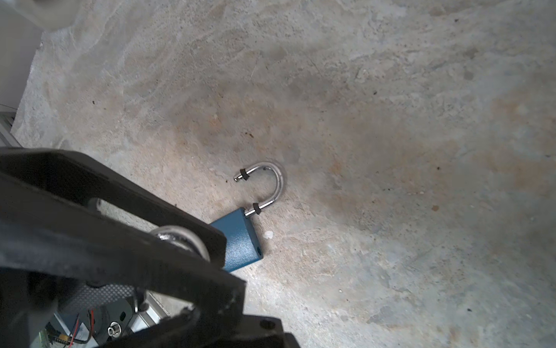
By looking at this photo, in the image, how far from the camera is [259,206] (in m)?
0.217

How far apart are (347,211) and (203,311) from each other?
0.157 metres

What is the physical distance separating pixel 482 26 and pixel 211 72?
0.647ft

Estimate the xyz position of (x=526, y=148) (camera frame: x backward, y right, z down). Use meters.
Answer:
(-0.190, 0.144, -0.012)

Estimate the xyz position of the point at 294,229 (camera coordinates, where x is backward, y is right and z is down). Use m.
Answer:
(-0.217, 0.012, 0.044)

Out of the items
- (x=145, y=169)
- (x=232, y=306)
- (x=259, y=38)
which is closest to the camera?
(x=232, y=306)

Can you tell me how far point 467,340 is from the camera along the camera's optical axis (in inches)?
7.24

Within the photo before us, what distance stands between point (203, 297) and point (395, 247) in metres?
0.166

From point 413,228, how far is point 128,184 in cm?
18.6

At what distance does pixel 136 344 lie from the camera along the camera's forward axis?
0.062 m

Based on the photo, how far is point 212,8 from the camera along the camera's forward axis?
258mm

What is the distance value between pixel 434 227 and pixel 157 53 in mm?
291

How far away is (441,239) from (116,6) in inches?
15.30

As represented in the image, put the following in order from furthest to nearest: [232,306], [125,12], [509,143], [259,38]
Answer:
[125,12] > [259,38] > [509,143] > [232,306]

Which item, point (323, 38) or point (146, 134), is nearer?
point (323, 38)

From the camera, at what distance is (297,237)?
0.710ft

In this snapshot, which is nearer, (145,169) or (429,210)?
(429,210)

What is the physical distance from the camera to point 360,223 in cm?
20.6

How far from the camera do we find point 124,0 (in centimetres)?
29.2

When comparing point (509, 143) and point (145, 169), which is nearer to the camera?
point (509, 143)

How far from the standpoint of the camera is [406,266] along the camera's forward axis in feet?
0.644

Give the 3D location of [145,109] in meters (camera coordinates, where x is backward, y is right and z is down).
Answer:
(-0.271, -0.147, -0.066)

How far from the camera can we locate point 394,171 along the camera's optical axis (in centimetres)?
20.5
